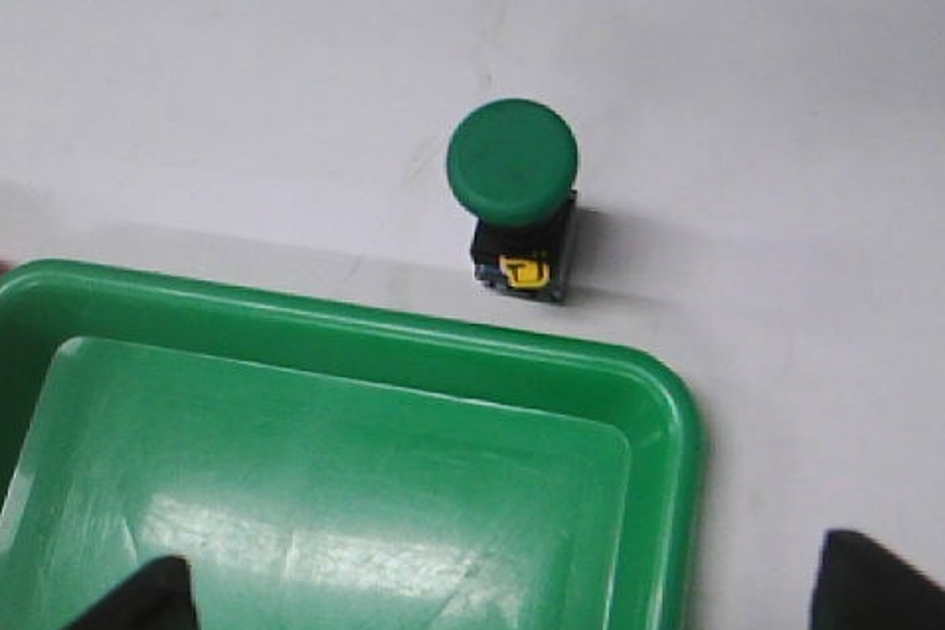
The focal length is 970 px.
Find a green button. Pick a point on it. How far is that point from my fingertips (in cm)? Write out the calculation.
Where the fingertips would meet: pixel (521, 619), depth ≈ 11.7 cm
Green button: pixel (513, 149), depth ≈ 27.8 cm
Ahead = object depth − fingertip depth = 27.8 − 11.7 = 16.1 cm
Right of the fingertips ≈ 0.2 cm
Down from the fingertips ≈ -9.0 cm
Distance = √(ahead² + right² + down²) = √(16.1² + 0.2² + (-9.0)²) = 18.4 cm
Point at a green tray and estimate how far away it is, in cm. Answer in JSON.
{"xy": [429, 514], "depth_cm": 32.7}
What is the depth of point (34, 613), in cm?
32.9
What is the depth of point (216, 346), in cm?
34.3
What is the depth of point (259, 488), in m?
0.335
